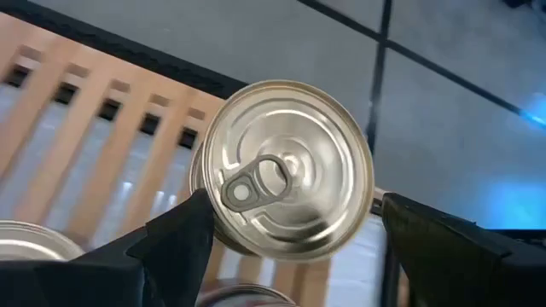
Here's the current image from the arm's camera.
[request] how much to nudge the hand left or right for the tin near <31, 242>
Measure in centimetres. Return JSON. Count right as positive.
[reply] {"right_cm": -11.9}
